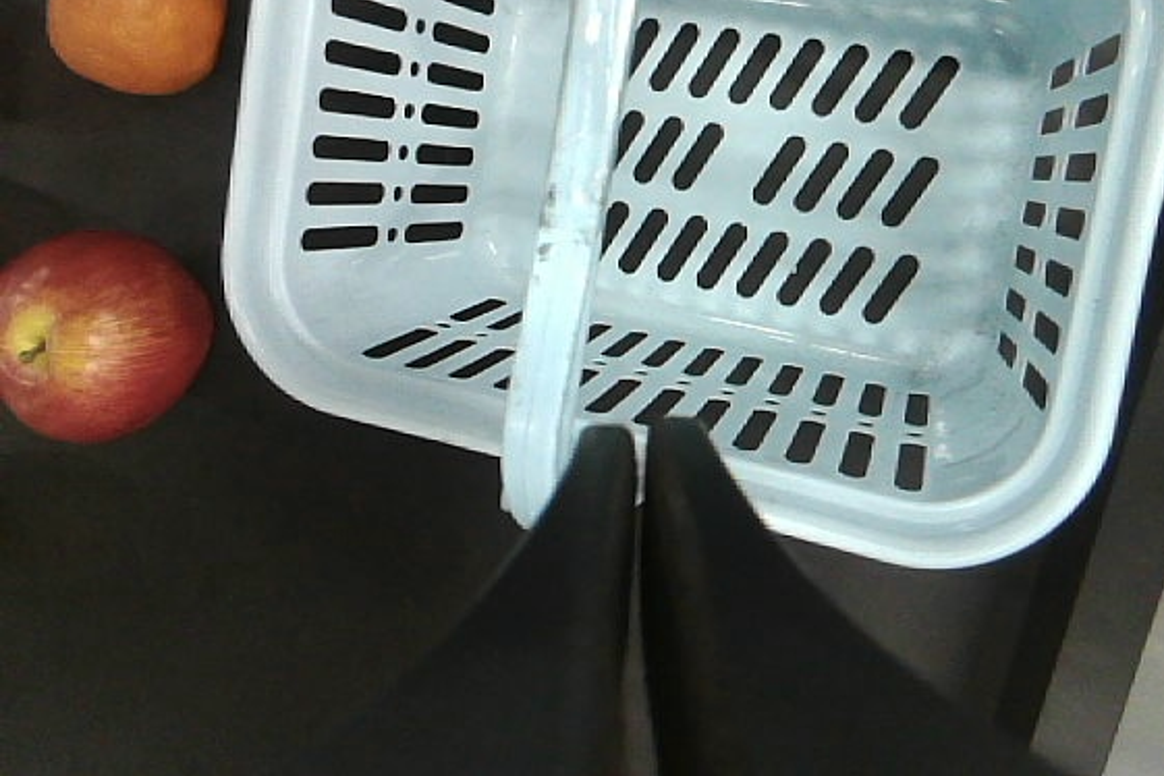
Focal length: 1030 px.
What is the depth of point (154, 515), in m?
0.53
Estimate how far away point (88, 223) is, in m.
0.53
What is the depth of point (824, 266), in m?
0.42
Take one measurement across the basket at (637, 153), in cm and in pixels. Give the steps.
True size ≈ 26.6 cm
Edges: (242, 107), (1154, 215)
Size in pixels = √((1154 - 242)² + (215 - 107)²) = 918 px
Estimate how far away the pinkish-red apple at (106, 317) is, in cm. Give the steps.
True size ≈ 9.2 cm
Edges: (106, 231), (106, 438)
Size in pixels = 438 - 231 = 207 px
Depth = focal length · true size / size in pixels = 1030 · 9.2 / 207 = 45.8 cm
